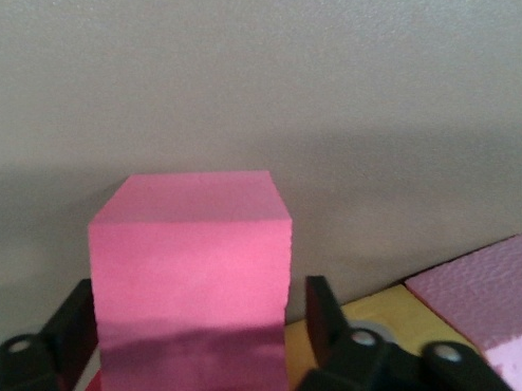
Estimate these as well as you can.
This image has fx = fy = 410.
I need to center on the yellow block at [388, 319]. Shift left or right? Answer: Right for the yellow block at [388, 319].
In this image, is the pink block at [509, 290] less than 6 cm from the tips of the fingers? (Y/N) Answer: N
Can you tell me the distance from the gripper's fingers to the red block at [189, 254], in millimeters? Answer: The fingertips are 51 mm from the red block at [189, 254].
